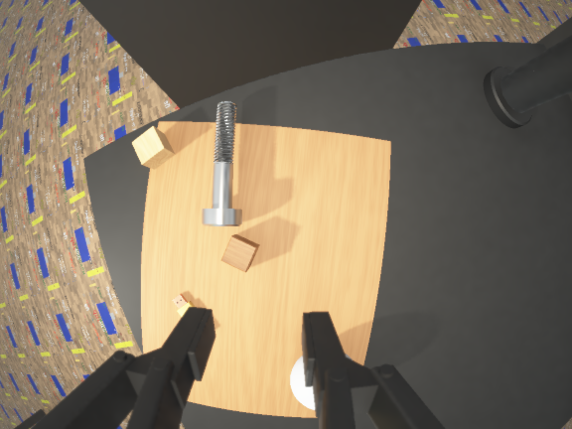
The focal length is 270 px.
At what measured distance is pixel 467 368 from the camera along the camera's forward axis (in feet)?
0.85

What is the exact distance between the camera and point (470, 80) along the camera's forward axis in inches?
10.48

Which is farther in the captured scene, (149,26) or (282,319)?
(149,26)

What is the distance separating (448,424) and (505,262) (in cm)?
25.3

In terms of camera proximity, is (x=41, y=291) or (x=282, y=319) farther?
(x=41, y=291)

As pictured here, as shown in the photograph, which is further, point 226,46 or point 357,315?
point 226,46

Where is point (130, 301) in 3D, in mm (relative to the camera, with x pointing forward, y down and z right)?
(261, 101, -179)

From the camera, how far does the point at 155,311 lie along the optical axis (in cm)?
26.0

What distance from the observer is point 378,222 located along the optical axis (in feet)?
0.86

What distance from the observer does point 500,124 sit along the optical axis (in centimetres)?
26.5

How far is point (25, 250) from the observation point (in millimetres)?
1033

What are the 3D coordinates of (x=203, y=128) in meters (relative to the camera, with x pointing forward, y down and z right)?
(0.264, -0.091, -0.088)

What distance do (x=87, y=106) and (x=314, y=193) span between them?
4.693 feet

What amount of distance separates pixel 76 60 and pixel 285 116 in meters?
1.69

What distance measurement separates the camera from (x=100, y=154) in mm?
264

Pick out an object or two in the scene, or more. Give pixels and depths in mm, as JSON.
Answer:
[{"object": "block", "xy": [239, 252], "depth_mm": 236}, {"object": "bolt", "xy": [223, 171], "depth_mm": 235}]

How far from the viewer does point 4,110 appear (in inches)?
41.45

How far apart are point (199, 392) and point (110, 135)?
1225 millimetres
